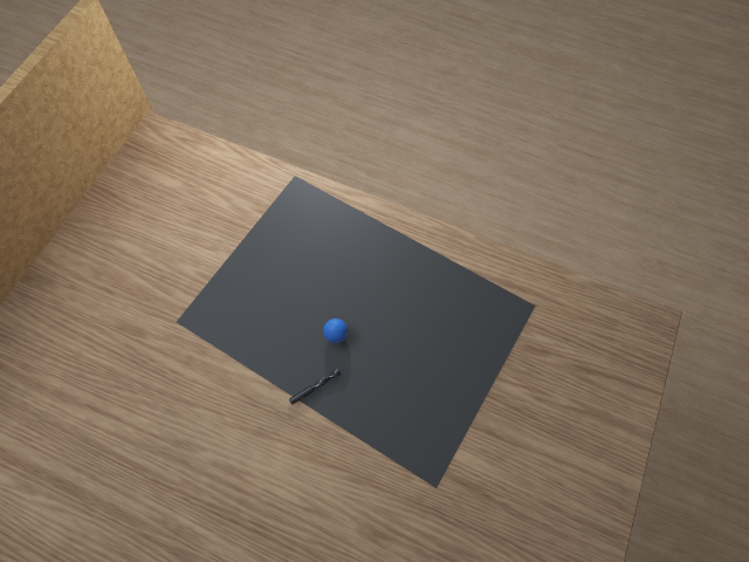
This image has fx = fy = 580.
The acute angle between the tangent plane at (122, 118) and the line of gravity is 0 degrees.
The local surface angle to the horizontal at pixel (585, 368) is 0 degrees.
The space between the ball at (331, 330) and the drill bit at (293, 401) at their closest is 4.1 centimetres.
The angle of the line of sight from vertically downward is 24 degrees.
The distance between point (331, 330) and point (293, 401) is 12.5 centimetres.
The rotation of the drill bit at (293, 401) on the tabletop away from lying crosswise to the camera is 33 degrees.
